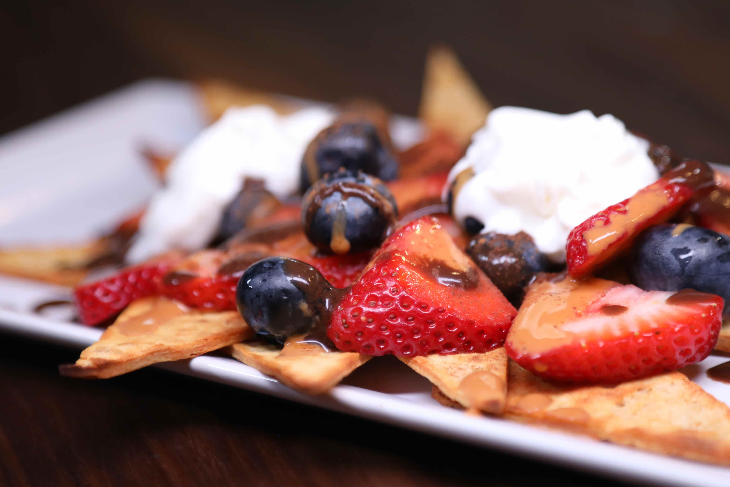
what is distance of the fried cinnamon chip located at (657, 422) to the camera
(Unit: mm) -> 149 mm
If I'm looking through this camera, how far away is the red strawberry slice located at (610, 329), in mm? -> 156 mm
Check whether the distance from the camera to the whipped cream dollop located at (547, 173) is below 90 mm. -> nope
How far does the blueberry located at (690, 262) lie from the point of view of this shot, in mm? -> 164 mm
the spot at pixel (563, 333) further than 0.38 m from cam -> nope
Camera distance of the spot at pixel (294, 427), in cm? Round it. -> 16 cm
